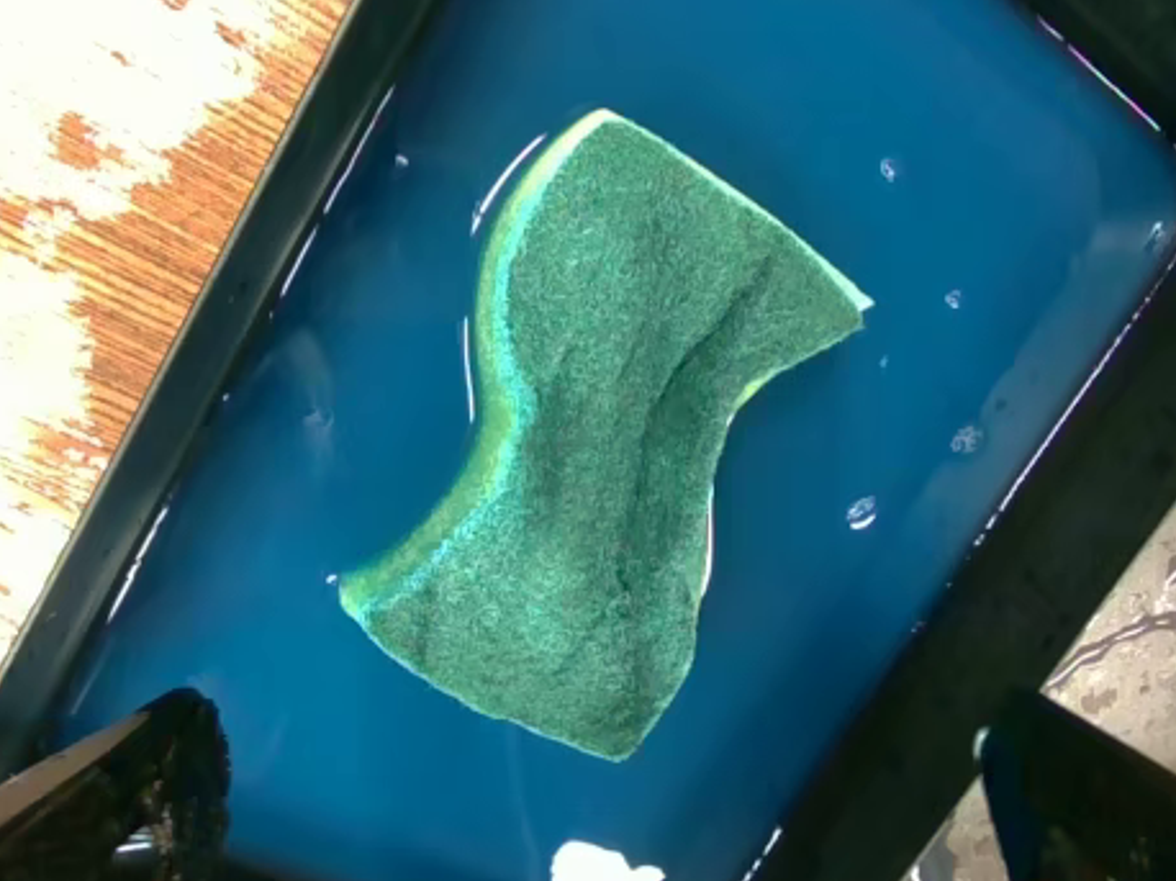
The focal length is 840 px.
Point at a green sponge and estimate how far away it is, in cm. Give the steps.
Location: (658, 296)
Edges: (464, 700), (722, 183)
Apparent span = √((722 - 464)² + (700 - 183)²) = 578 px
Real span ≈ 11.2 cm
Distance from the camera = focal length · real span / apparent span = 840 · 11.2 / 578 = 16.3 cm
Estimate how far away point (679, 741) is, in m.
0.21
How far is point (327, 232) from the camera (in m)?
0.17
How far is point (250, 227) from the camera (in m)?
0.14
